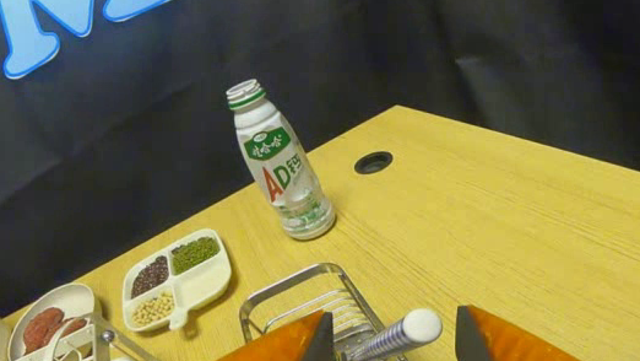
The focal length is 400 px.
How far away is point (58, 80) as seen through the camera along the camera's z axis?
56.5 cm

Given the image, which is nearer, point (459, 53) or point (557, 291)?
point (557, 291)

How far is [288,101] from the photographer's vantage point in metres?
0.755

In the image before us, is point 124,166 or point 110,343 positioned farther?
point 124,166

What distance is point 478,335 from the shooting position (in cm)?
11.4

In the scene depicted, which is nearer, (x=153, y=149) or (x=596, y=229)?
(x=596, y=229)

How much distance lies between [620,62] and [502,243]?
43.6 centimetres

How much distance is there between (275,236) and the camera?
44.8 centimetres

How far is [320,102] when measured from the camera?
2.557 ft

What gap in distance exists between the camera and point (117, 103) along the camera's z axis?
627 mm

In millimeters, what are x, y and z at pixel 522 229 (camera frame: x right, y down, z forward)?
(168, 49, 304)

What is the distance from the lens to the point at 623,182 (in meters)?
0.293

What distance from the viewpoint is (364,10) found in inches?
29.58

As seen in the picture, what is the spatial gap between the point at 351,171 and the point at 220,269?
22.1 centimetres

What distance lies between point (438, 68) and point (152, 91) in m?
0.584

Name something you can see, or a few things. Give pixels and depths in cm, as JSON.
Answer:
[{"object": "divided snack tray", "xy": [180, 279], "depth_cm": 41.1}, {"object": "bottle", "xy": [281, 163], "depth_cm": 36.4}]

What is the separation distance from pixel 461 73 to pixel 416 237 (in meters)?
0.574

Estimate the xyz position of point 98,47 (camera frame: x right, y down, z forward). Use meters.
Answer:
(-0.396, -0.247, 0.584)
